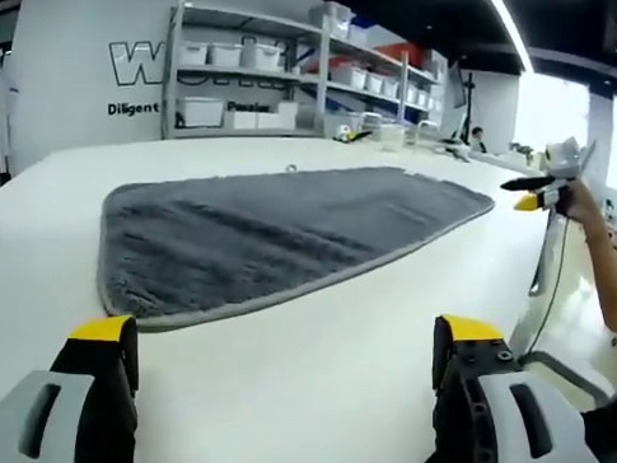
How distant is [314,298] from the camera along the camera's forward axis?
0.644ft

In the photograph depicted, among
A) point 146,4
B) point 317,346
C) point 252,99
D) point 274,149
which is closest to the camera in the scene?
point 317,346

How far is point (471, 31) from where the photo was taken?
2.96 m

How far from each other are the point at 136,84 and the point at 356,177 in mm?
2536

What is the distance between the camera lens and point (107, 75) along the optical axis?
1672 mm

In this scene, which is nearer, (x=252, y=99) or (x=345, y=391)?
(x=345, y=391)

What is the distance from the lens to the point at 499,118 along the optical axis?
453.7 centimetres

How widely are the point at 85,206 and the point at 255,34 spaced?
3.06 m

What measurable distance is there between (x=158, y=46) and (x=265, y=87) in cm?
132.2

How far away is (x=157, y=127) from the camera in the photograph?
222.0 cm

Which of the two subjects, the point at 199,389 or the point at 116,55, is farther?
the point at 116,55

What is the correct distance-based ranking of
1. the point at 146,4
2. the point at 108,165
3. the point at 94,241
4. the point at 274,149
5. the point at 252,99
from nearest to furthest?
the point at 94,241
the point at 108,165
the point at 274,149
the point at 146,4
the point at 252,99

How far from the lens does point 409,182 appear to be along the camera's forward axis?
0.58 metres

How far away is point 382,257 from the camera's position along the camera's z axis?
0.833ft

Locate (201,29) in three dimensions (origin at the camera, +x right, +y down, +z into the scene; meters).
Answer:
(-1.063, -2.050, 2.032)

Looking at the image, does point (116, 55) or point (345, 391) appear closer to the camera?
point (345, 391)

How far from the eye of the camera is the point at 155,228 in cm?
24.7

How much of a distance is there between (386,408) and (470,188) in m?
0.69

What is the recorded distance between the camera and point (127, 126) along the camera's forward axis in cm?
202.9

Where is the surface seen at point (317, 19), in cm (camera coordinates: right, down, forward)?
(16.6, -243.2, 242.8)

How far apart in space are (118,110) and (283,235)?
2.65 m

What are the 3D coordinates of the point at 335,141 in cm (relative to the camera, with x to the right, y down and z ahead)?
(14.1, -45.2, 131.9)

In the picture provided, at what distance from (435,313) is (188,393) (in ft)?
0.57
